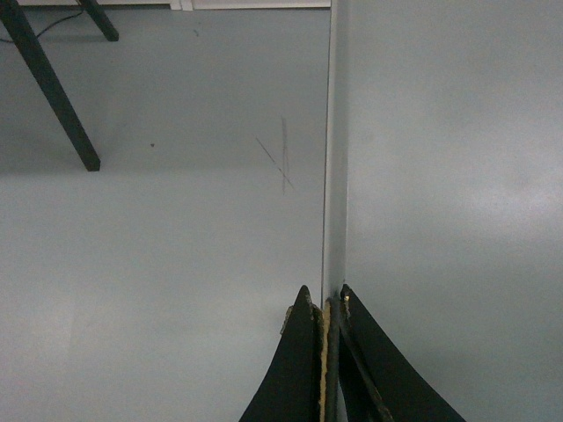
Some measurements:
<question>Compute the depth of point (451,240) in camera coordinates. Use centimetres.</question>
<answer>Around 11.1cm.</answer>
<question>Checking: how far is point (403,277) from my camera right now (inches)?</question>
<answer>Point (403,277) sits about 4.2in away.</answer>
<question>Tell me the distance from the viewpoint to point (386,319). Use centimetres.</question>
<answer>Somewhere near 10.4cm.</answer>
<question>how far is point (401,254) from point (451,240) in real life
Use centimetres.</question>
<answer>That's roughly 1.7cm.</answer>
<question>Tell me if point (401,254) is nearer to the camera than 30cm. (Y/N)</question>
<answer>Y.</answer>
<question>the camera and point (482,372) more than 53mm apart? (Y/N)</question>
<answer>Y.</answer>
